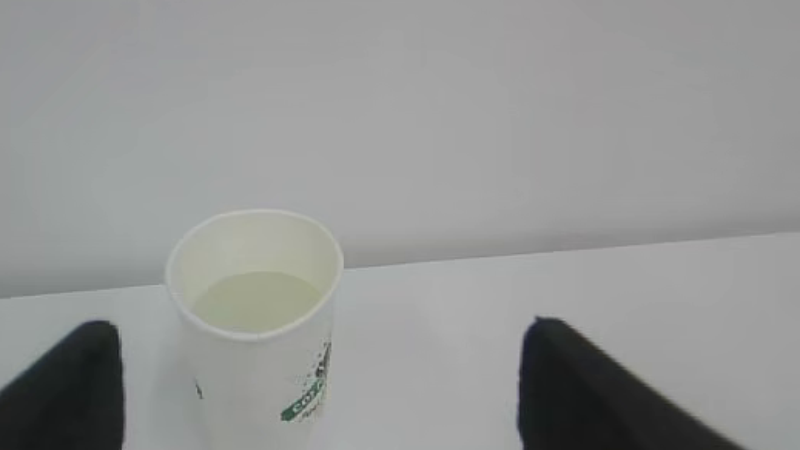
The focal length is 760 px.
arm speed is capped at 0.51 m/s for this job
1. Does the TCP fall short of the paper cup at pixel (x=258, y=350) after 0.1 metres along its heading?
Yep.
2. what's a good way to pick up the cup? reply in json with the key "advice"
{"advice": "close softly around the sides so the thin wall doesn't crush, and keep it upright in case there's something in it"}
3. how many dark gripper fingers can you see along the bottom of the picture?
two of them
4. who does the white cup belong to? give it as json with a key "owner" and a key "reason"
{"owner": null, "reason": "can't tell who owns it from a photo"}
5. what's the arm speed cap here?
0.51 m/s
